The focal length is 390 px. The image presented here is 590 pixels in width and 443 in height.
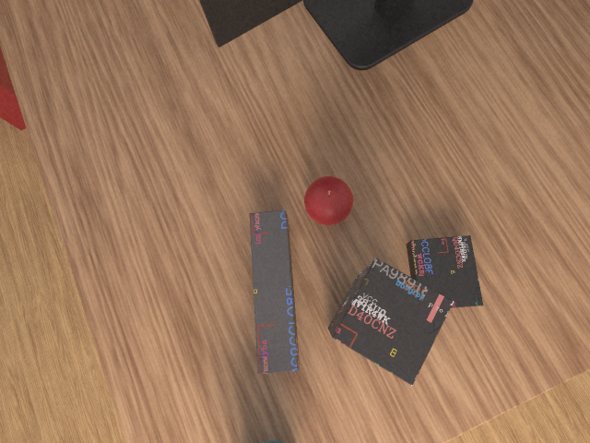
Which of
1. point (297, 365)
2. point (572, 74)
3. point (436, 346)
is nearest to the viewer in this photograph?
point (297, 365)

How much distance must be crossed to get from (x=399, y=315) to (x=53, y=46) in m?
0.67

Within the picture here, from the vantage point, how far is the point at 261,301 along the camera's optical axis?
1.527 ft

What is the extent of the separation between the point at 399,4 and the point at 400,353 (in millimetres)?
508

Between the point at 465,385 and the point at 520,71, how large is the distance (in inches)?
17.36

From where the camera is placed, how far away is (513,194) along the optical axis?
516mm

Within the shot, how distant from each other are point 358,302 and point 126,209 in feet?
1.27

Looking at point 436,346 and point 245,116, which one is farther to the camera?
point 245,116

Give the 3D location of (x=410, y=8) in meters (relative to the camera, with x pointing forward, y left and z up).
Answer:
(0.581, -0.175, 0.321)

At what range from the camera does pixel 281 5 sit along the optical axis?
0.48 m

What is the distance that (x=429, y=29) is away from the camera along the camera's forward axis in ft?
1.87

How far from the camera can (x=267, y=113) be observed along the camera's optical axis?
56.7cm

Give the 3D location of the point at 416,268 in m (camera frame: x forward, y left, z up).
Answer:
(0.474, -0.149, -0.057)

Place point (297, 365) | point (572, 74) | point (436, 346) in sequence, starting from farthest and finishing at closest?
1. point (572, 74)
2. point (436, 346)
3. point (297, 365)

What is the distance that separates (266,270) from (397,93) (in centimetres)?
32.0

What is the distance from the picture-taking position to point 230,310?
1.656 ft

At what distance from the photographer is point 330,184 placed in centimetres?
47.7

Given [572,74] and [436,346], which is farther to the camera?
[572,74]

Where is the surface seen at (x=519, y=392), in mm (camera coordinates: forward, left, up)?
(460, -268, -204)

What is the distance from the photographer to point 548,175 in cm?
51.9

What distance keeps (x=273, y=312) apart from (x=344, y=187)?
6.89 inches

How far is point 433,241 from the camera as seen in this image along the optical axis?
0.48 meters
